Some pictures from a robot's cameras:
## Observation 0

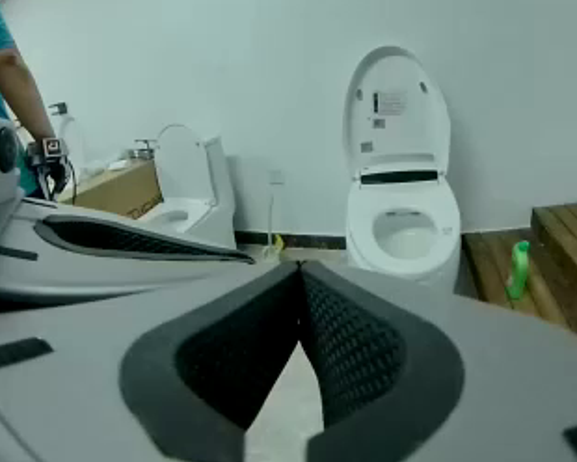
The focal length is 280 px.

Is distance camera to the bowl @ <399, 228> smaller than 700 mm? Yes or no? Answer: No
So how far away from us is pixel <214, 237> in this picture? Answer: Approximately 1397 mm
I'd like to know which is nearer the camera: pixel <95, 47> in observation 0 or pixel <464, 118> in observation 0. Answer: Pixel <464, 118> in observation 0
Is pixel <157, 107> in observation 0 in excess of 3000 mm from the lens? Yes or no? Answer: No
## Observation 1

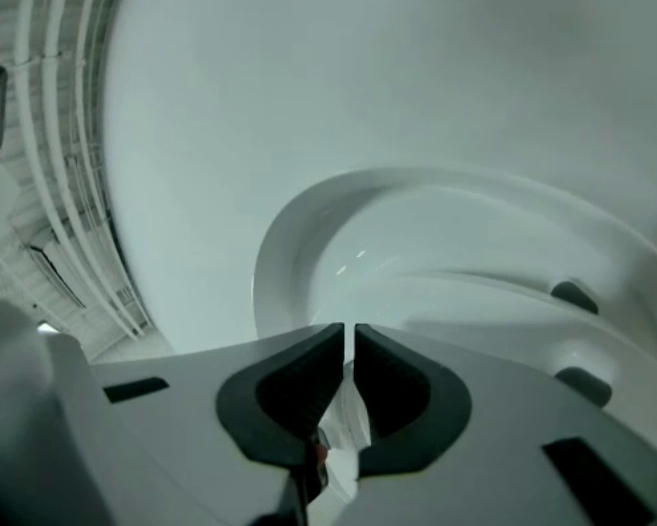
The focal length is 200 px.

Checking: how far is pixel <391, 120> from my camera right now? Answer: Approximately 110 mm
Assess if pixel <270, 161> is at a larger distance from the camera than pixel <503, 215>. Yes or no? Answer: Yes
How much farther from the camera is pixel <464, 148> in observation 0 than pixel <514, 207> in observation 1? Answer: 960 mm
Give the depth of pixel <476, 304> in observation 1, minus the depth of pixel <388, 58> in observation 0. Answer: -804 mm
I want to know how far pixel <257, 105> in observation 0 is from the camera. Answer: Approximately 1265 mm
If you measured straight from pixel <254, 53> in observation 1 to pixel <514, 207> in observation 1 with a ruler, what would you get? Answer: Approximately 270 mm
